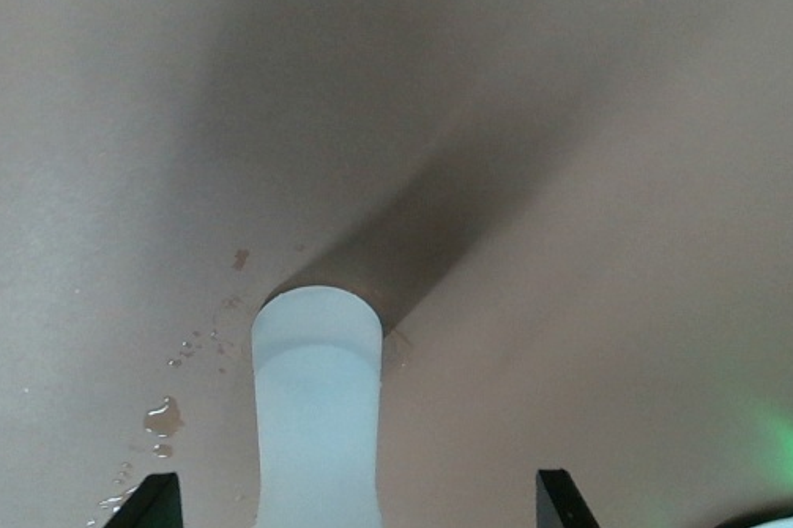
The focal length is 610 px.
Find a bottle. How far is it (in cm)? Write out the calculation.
Pixel: (316, 415)
Edge pixels: (259, 459), (376, 459)
Size in pixels = 376 − 259 = 117 px
True size ≈ 5.0 cm
Distance from the camera = focal length × true size / size in pixels = 610 × 5.0 / 117 = 26.1 cm
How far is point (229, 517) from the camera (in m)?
0.451
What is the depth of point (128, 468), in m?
0.403
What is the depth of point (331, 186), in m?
0.287
